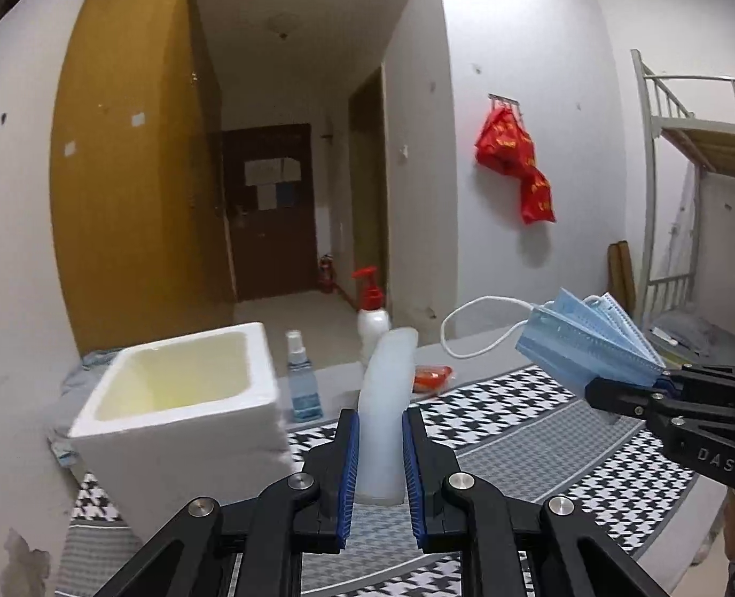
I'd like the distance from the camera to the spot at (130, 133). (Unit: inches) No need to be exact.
38 in

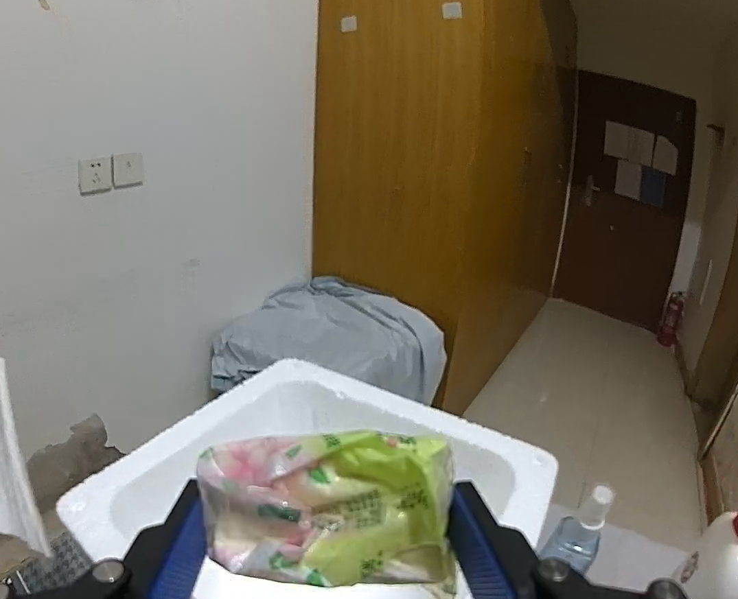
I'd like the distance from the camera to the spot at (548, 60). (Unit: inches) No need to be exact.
73 in

